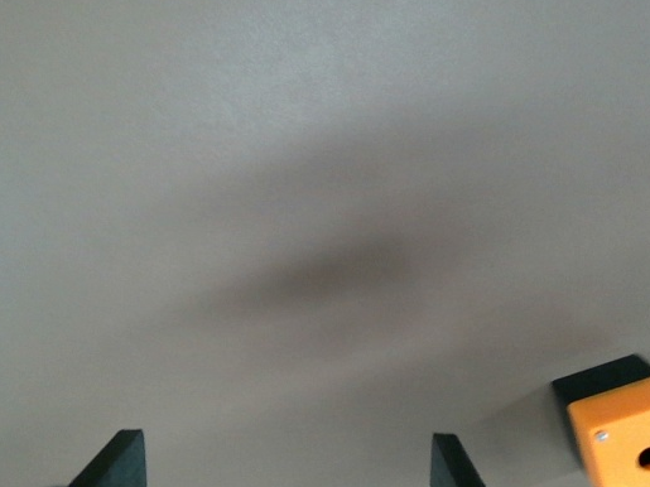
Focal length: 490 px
### From this vantage point, how far off is point x=295, y=283? Answer in centimeters. Tell me briefly.
36.0 centimetres.

### Estimate how far from the lens point x=385, y=391 is. Answer in centimeters. Tell me briefly.
Somewhere near 38.3 centimetres.

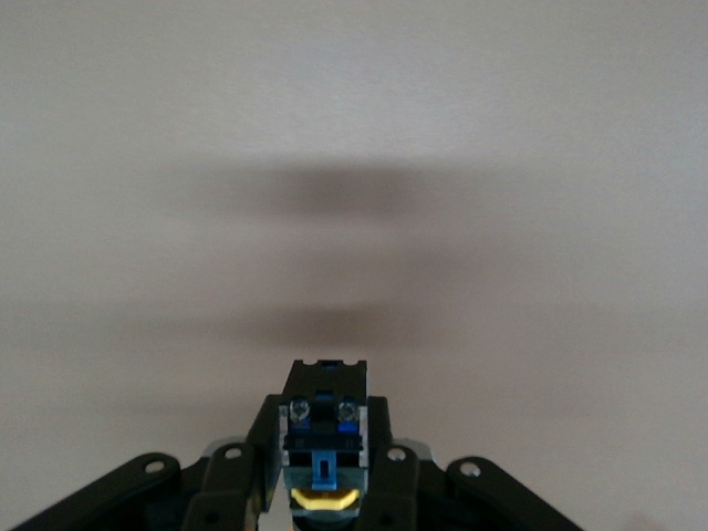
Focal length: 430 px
### From this vantage point, how far off is point x=184, y=430? Answer in centimeters. Tell me briefly.
29.8 centimetres.

### Estimate how far from the lens point x=129, y=472 is. Answer in centimeters. Tell me briefly.
Somewhere near 10.8 centimetres.

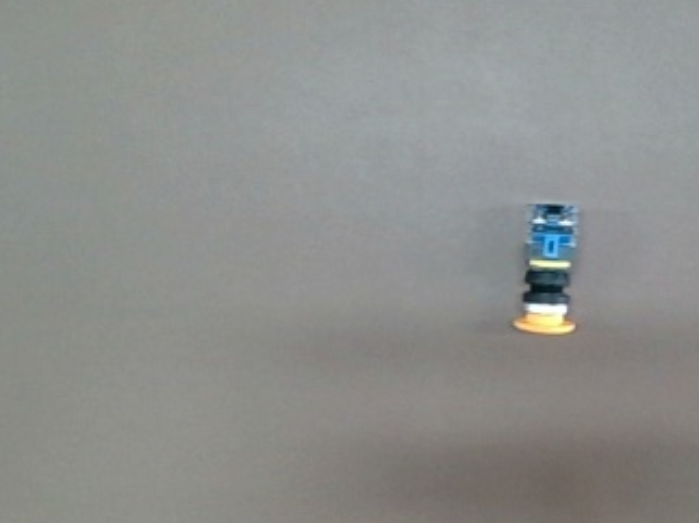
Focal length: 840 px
### From this vantage point, how far off is point x=287, y=485? Answer in centimeters. Tell me briefly.
58.1 centimetres.

### Estimate how far from the lens point x=155, y=252 is. Answer in centimeters. Tell me briefly.
Somewhere near 58.5 centimetres.

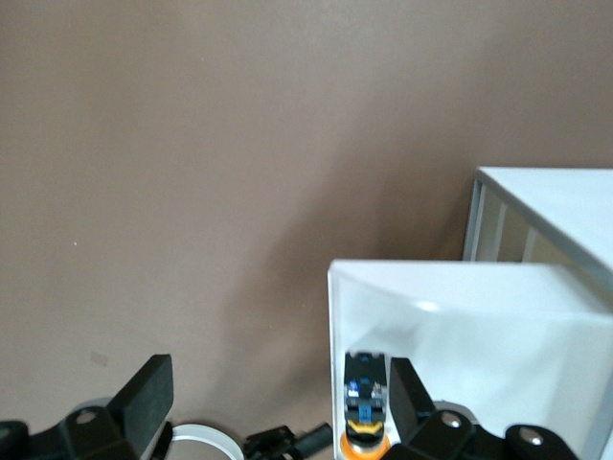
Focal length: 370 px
### From this vantage point, how far off is point x=253, y=104? Answer in centimeters. Tell me briefly.
42.2 centimetres.

### Estimate how far from the lens point x=263, y=384 is. Answer in centimeters. Tell me briefly.
Somewhere near 59.3 centimetres.

